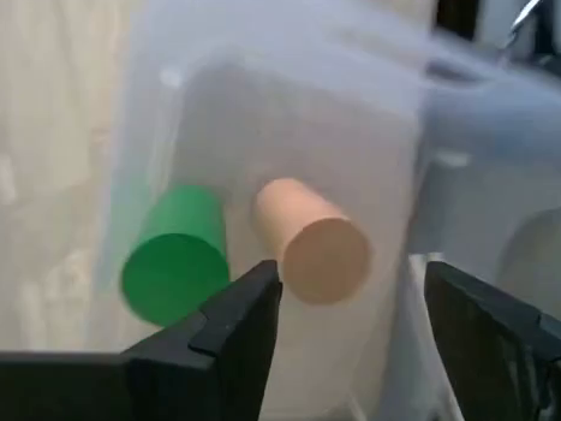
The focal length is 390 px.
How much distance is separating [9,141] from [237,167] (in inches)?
3.39

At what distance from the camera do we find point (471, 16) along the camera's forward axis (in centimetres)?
17.6

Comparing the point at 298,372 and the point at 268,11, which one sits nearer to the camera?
the point at 268,11

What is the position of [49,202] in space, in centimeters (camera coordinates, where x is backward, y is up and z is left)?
(-16.2, 0.3, 9.3)

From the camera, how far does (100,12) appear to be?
14.7cm

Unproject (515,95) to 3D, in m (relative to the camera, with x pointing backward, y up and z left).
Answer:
(-0.107, 0.033, -0.068)

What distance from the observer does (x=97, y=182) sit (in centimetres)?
16.4

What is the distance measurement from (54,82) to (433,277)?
14.9 cm

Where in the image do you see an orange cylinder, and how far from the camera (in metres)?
(312,243), 0.114 metres

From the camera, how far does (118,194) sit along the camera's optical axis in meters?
0.167

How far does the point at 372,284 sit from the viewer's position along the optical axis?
0.670ft

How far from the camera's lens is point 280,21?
16.1 cm

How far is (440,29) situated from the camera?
17.6cm

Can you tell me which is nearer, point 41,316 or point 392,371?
point 41,316

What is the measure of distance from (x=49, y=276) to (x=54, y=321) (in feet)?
0.073

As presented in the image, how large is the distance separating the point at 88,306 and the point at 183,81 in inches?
4.21

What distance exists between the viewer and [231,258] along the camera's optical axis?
18.4 cm

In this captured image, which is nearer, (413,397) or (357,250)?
(357,250)
